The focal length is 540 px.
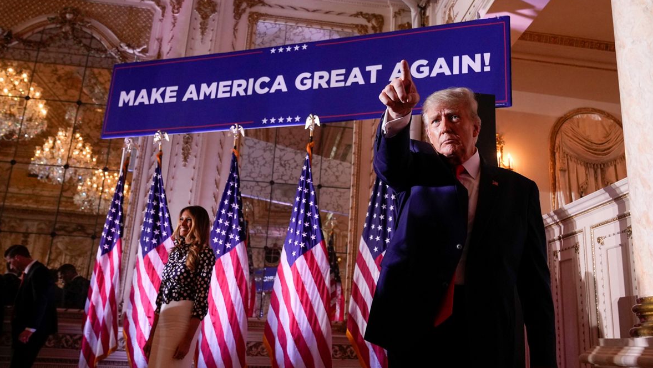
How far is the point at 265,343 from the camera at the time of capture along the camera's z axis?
3825 mm

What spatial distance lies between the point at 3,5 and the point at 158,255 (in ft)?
12.1

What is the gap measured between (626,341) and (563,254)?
1253mm

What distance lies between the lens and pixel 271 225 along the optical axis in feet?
17.6

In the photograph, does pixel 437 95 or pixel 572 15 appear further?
pixel 572 15

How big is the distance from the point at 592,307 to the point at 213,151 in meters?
3.79

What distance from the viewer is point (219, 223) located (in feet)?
13.8

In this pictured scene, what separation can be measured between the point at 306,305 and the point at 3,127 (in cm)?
388

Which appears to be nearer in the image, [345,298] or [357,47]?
[357,47]

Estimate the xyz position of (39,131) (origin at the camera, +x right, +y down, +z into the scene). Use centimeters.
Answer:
(-295, -54, 552)

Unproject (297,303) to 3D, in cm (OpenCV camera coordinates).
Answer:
(-21, 84, 380)

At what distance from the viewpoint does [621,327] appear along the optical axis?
7.82 ft

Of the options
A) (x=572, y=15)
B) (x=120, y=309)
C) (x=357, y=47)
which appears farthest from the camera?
(x=572, y=15)

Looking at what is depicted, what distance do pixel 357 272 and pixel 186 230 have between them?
1298mm

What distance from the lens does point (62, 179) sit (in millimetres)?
5427

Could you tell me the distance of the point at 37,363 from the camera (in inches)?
182

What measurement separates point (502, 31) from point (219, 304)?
261 centimetres

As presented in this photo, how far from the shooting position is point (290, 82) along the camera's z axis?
358 centimetres

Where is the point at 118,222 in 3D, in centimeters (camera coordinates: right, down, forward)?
(-175, 33, 452)

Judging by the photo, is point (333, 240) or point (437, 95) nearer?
point (437, 95)

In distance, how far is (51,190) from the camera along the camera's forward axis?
5398 millimetres

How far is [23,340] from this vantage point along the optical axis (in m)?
4.09

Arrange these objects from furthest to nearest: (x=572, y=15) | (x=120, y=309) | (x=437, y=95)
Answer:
(x=572, y=15)
(x=120, y=309)
(x=437, y=95)
